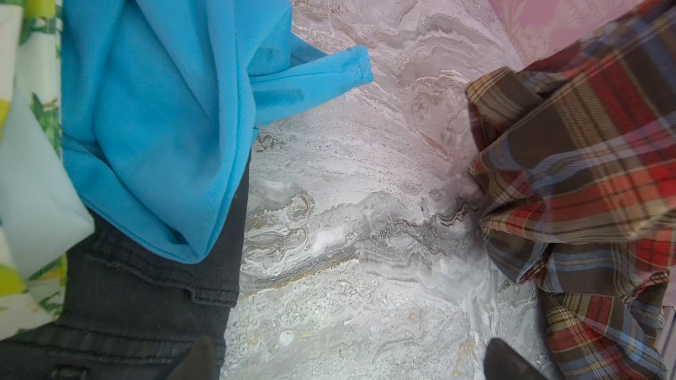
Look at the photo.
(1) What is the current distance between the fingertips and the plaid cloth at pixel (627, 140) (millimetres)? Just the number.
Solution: 226
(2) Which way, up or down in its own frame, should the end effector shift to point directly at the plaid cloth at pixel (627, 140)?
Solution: up
